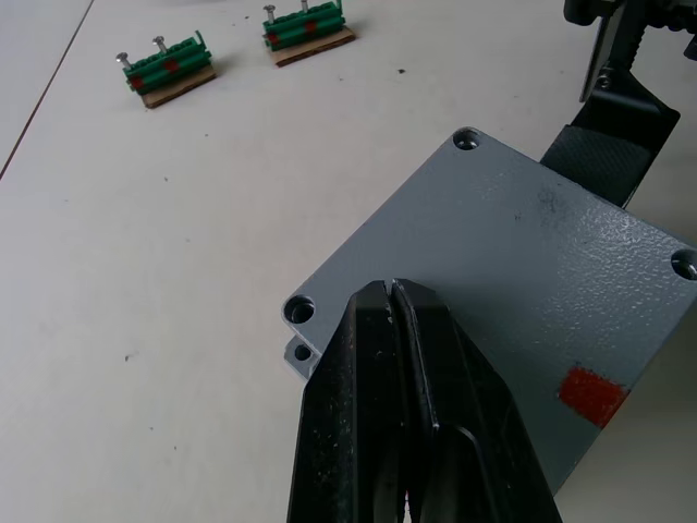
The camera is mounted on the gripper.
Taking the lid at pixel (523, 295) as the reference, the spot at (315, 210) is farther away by 8.9 cm.
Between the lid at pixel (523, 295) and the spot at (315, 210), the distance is 11.0 cm.
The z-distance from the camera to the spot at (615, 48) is 12.7 cm.
